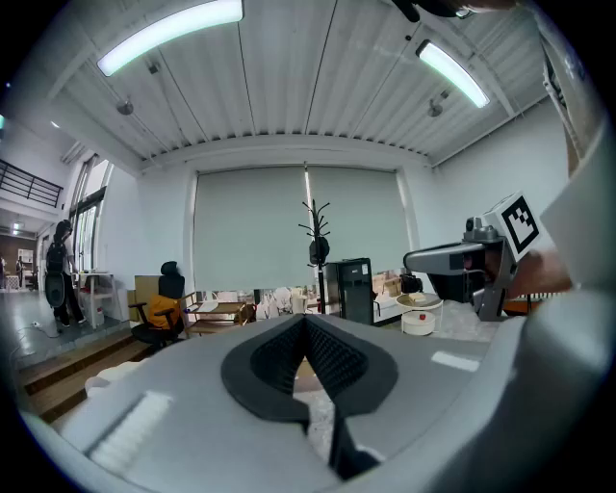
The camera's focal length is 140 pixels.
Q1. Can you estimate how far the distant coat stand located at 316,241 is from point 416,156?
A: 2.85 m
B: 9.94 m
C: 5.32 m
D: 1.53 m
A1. A

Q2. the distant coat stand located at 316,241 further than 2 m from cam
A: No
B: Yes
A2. A

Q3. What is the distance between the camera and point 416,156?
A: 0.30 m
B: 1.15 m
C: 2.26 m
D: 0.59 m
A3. C

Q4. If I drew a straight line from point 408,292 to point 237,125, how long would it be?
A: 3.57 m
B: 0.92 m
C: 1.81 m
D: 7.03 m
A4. A

